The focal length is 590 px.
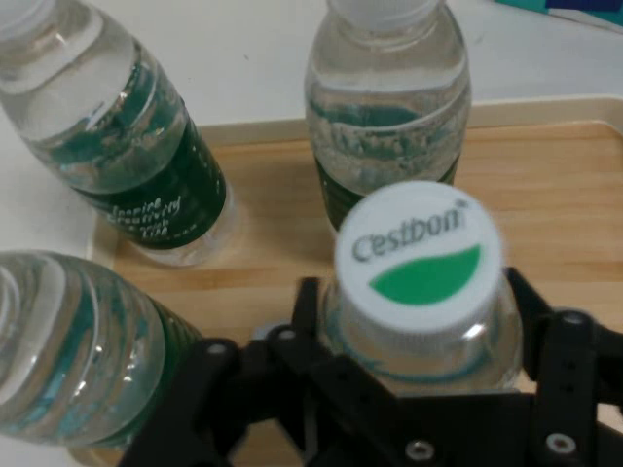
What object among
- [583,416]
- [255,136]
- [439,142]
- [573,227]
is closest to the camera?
[583,416]

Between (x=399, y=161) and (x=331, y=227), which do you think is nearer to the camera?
(x=399, y=161)

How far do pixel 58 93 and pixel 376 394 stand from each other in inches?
6.23

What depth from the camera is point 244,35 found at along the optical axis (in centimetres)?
39.6

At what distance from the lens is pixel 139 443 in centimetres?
10.3

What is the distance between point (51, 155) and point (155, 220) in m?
0.061

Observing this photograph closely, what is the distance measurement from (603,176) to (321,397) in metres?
0.273

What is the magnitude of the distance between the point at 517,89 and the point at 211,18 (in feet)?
0.678

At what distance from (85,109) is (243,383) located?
0.410 feet

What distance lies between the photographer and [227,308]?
32.1cm

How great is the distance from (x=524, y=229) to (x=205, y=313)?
17.8 centimetres

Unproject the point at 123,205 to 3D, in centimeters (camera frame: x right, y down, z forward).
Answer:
(-8.2, -1.2, 25.6)

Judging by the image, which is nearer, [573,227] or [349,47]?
[349,47]

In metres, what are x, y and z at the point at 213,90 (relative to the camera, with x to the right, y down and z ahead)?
(-0.064, -0.092, 0.382)

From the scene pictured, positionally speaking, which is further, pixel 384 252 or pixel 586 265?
pixel 586 265

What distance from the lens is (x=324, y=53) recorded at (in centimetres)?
19.5

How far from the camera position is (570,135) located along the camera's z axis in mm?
338

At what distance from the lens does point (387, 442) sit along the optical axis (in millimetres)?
93

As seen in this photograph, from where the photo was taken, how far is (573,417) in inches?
3.88

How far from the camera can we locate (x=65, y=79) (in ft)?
0.663

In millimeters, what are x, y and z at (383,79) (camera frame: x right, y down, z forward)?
(23, -49, 189)

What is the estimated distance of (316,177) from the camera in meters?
0.348

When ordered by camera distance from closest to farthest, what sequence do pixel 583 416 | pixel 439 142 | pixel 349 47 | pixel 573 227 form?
pixel 583 416 → pixel 349 47 → pixel 439 142 → pixel 573 227
